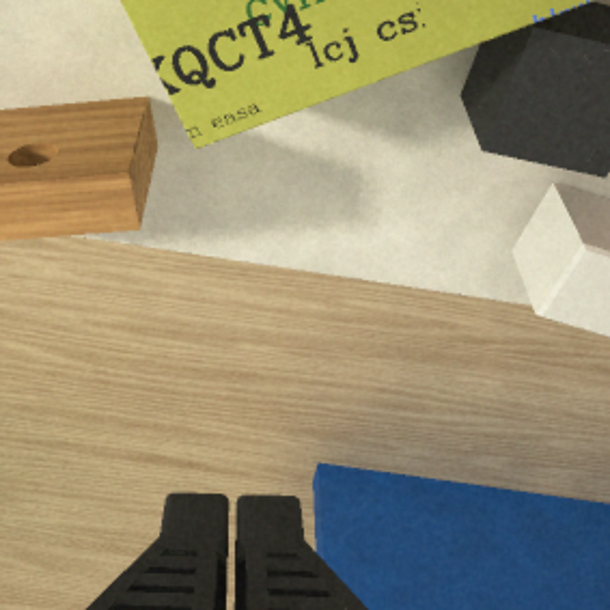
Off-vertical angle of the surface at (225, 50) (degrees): 90
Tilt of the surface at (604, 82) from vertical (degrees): 90
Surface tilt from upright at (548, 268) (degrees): 0
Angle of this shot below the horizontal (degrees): 53
